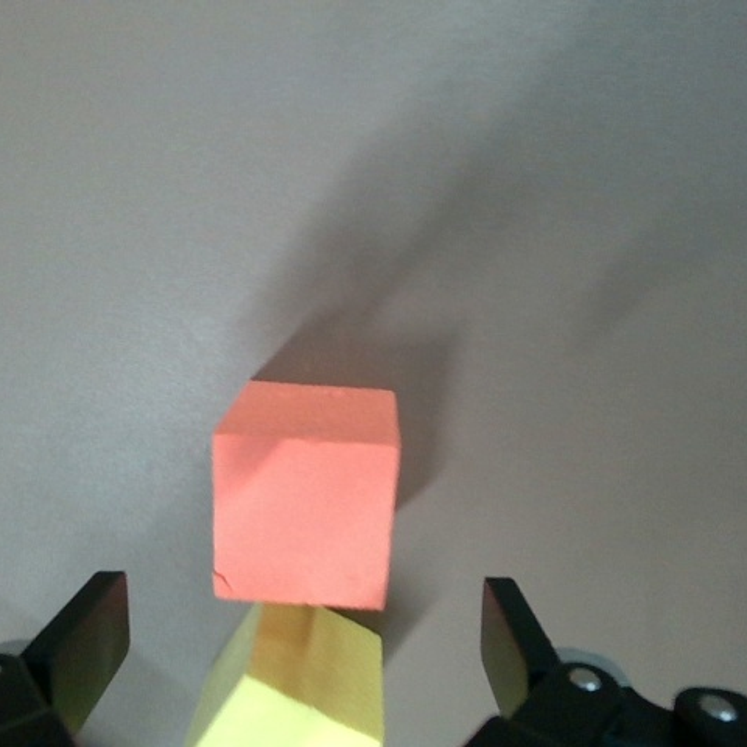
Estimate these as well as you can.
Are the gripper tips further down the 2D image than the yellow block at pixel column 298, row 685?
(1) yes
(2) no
(2)
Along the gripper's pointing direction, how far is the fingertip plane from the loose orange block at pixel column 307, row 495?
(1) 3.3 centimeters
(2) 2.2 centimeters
(1)
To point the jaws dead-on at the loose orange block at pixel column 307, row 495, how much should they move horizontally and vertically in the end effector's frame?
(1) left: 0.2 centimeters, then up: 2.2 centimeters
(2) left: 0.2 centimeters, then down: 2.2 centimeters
(1)
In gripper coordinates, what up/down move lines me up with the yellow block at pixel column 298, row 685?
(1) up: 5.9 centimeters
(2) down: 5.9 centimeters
(2)
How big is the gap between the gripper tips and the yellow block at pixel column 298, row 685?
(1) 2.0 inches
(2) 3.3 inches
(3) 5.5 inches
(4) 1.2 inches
(2)
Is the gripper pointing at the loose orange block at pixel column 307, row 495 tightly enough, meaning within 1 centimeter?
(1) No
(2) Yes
(1)
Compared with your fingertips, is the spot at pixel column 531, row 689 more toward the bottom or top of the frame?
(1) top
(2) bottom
(2)
